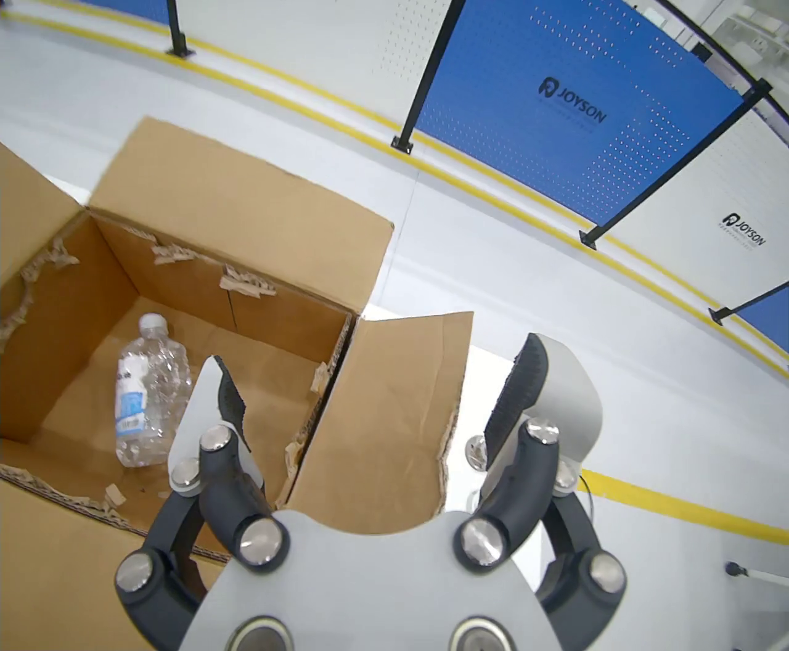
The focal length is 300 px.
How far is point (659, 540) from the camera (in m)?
1.169
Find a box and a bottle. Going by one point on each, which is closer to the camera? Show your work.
Box: pixel (259, 265), depth ≈ 30.7 cm
Bottle: pixel (155, 378), depth ≈ 33.9 cm
Compare the depths: 30.7 < 33.9
Closer to the camera: box
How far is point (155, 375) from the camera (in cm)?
34.1
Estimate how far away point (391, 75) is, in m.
1.664
